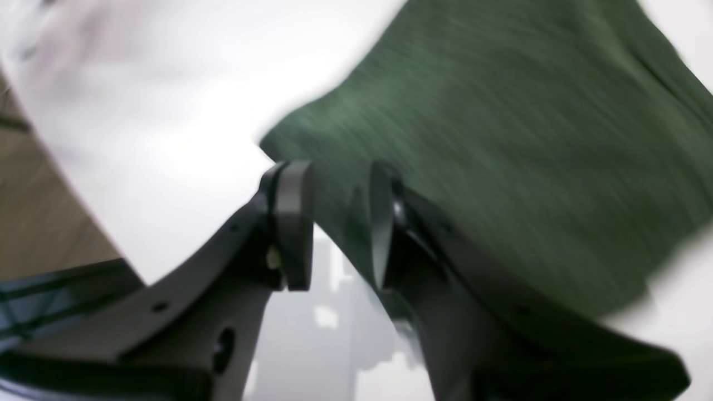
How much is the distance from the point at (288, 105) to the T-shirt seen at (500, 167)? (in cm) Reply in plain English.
The 3D distance between the point at (288, 105) and the T-shirt seen at (500, 167) comes to 15.5 cm.
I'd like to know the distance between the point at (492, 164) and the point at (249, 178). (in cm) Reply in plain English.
As the crow flies, the point at (492, 164) to the point at (249, 178) is 17.2 cm.
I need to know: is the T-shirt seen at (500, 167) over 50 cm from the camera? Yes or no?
No.
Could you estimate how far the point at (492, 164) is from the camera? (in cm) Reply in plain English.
The point at (492, 164) is at a depth of 20.7 cm.
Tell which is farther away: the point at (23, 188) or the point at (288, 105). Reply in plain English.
Comparing the point at (288, 105) and the point at (23, 188), the more distant object is the point at (23, 188).
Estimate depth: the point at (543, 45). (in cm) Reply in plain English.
The camera is separated from the point at (543, 45) by 21.5 cm.
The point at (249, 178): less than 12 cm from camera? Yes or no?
No.
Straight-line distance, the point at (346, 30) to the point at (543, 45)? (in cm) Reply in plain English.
The 3D distance between the point at (346, 30) and the point at (543, 45) comes to 14.1 cm.
